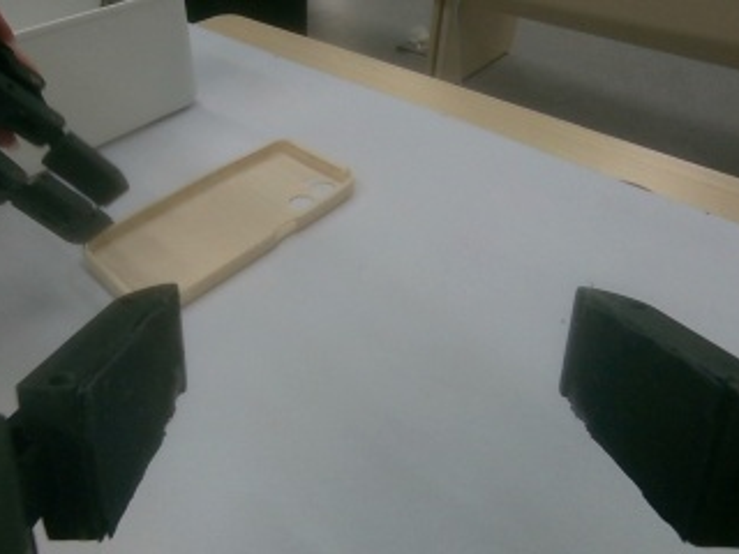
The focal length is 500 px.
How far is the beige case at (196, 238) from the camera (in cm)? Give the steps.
Real span ≈ 16.9 cm
Edges: (108, 287), (333, 164)
Apparent span = √((333 - 108)² + (287 - 164)²) = 256 px
Distance from the camera = focal length × real span / apparent span = 500 × 16.9 / 256 = 33.0 cm
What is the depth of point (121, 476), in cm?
7.4
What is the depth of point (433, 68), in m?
1.841
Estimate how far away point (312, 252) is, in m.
0.304
